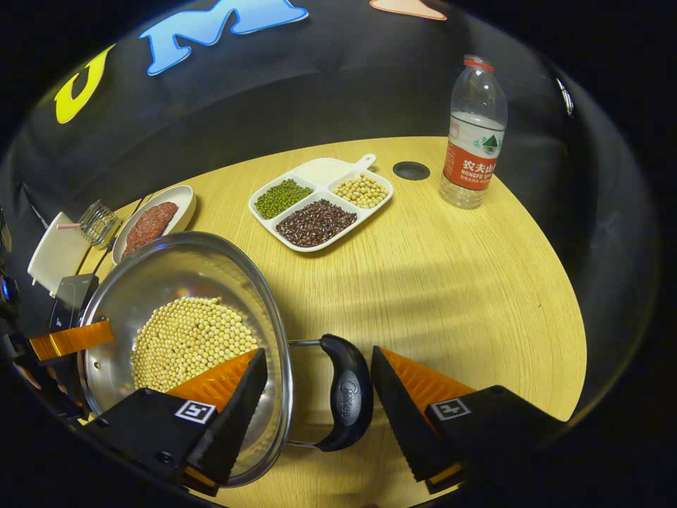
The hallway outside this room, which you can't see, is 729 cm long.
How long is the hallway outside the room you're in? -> The hallway is 729 cm long.
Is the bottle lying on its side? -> No, it's upright.
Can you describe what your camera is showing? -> A light wooden table holds a metal pan of pale yellow beans, a white divided tray of beans, a plastic bottle with a red and white label and a dish of reddish food, with gripper fingers in front.
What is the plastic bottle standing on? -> The wooden table
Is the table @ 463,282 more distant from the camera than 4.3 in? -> Yes
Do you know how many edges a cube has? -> A cube has 12 edges.
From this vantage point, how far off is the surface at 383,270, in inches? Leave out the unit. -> 8.4
